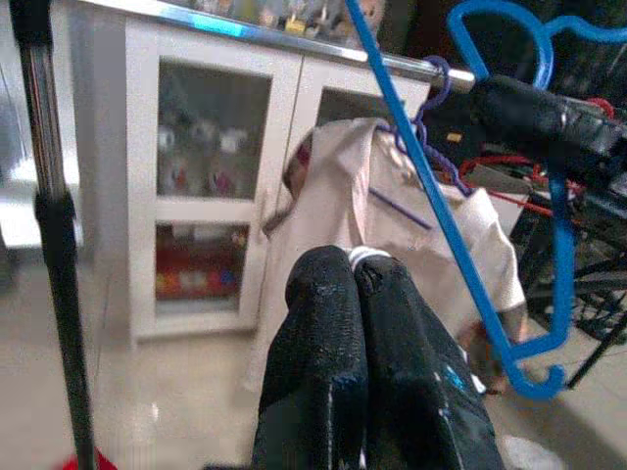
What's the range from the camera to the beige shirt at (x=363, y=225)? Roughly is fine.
47 centimetres
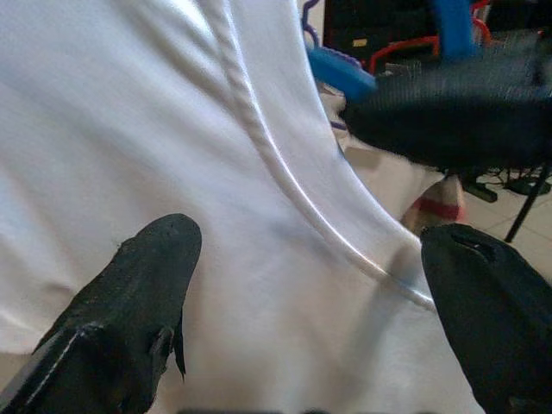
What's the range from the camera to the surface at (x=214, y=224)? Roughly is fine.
12 centimetres
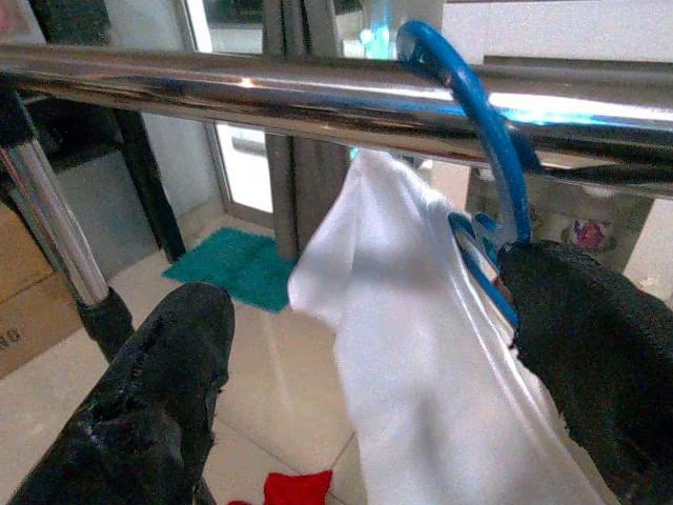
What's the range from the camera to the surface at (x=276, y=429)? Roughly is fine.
96 centimetres
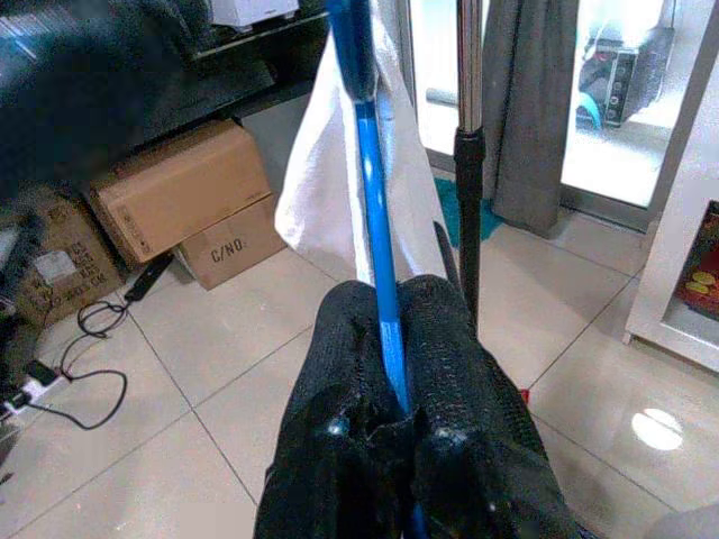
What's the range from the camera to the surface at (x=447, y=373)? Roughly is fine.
6 centimetres
